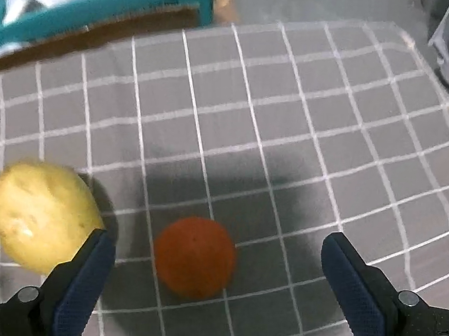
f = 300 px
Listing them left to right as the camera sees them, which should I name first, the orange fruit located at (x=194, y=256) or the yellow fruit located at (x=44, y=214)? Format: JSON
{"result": "the yellow fruit"}
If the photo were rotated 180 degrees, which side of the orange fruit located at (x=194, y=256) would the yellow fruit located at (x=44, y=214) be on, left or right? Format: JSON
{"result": "right"}
